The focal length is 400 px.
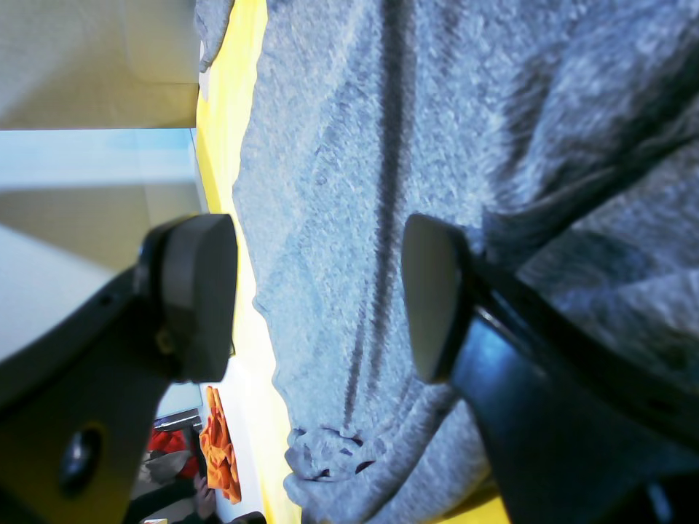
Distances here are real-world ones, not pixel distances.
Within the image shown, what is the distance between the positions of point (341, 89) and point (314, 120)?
1.83 inches

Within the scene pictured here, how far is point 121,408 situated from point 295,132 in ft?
0.906

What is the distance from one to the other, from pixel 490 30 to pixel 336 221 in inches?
5.81

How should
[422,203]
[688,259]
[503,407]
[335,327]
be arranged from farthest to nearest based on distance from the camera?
1. [335,327]
2. [422,203]
3. [688,259]
4. [503,407]

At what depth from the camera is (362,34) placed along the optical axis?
209mm

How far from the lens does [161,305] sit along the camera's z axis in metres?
0.085

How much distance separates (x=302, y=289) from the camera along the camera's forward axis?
0.344 m

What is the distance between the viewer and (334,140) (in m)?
0.251

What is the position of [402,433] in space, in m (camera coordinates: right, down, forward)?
(0.028, 0.091, 0.213)

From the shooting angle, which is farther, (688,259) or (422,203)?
(422,203)

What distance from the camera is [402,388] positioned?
0.740 ft

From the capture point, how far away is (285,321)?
0.390 metres

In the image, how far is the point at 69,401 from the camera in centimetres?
6.2

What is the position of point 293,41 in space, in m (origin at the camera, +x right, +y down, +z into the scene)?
(-0.043, -0.168, 0.303)

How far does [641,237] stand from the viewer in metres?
0.112

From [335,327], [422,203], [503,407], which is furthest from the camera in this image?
[335,327]

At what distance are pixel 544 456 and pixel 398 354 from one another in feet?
0.527

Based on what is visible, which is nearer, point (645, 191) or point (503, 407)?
point (503, 407)

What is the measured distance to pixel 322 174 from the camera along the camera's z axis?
0.893 ft

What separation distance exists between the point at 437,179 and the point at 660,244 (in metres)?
0.095

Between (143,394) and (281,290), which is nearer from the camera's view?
(143,394)

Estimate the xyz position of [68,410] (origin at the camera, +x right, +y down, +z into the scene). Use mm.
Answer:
(-45, 24, 62)

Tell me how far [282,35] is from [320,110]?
0.099 metres
